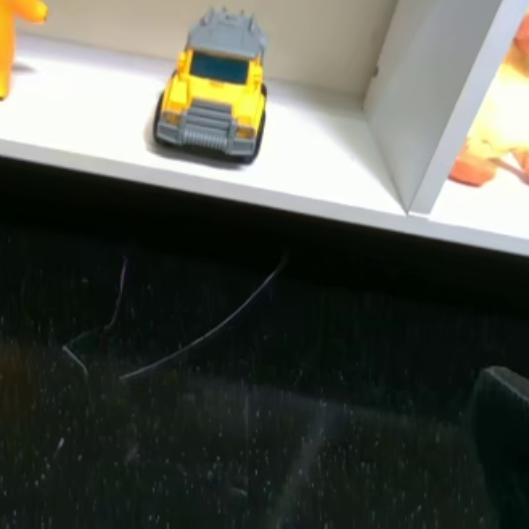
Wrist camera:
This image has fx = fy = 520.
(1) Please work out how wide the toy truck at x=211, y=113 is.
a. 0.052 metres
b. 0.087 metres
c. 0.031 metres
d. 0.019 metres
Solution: a
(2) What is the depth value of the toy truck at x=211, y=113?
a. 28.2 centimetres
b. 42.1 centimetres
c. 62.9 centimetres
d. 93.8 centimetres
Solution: a
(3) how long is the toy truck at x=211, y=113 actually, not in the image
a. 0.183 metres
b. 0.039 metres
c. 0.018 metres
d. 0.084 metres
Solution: d
